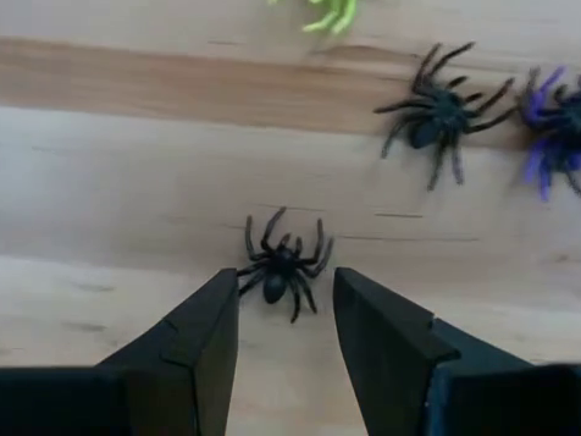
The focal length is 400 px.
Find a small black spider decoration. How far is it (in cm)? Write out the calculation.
Pixel: (277, 269)
Opposite edges: (249, 255), (319, 272)
Apparent size = √((319 − 249)² + (272 − 255)²) = 72 px
True size ≈ 2.1 cm
Depth = focal length × true size ÷ apparent size = 400 × 2.1 ÷ 72 = 11.7 cm
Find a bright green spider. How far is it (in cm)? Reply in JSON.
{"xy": [337, 20], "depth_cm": 9.9}
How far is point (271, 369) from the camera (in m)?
0.121
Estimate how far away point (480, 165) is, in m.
0.104
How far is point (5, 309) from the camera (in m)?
0.122
